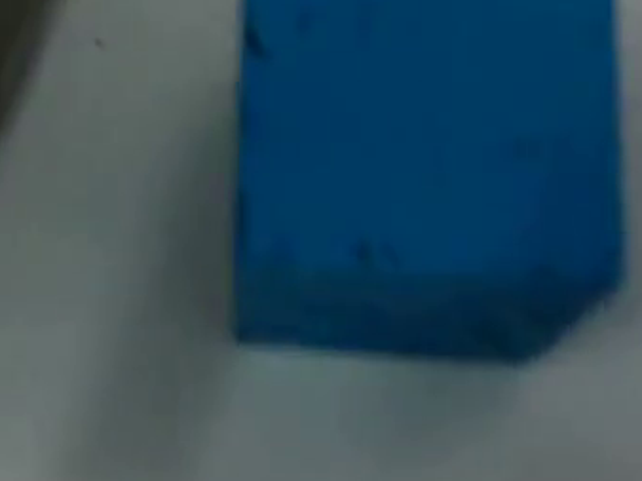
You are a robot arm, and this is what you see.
**Question:** Work out how far the blue cube at (424, 116) is from the camera's viewpoint. (Unit: centimetres)
**Answer:** The blue cube at (424, 116) sits about 14.8 cm away.

**Question:** What's the distance between the point at (228, 18) and the blue cube at (424, 116), in centimetres?
**Answer:** Roughly 6.9 cm in a straight line.

**Question:** Which one is closer up, the point at (240, 451) or the point at (259, 164)?
**Answer:** The point at (259, 164).

